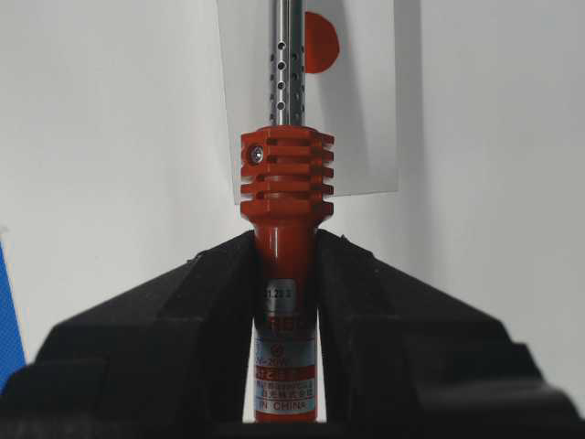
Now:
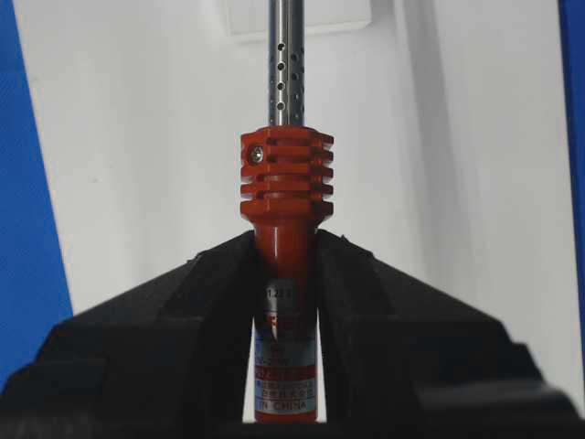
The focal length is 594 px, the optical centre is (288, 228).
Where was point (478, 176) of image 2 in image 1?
hidden
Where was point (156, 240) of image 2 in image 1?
hidden
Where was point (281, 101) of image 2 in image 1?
moved
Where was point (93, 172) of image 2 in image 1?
hidden
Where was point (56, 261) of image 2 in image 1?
hidden
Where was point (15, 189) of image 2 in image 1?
out of view
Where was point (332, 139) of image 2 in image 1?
on the gripper
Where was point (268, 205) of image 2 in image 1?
moved
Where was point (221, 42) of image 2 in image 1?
[224, 192]
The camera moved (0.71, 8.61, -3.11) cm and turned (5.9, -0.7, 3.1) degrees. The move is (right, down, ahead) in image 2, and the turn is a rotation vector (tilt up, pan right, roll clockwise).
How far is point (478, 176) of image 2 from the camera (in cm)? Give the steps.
Same point in image 1: hidden, so can't triangulate
Estimated depth ~ 25.7 cm
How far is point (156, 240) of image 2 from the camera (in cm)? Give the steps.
Same point in image 1: hidden, so can't triangulate
Estimated depth ~ 25.0 cm
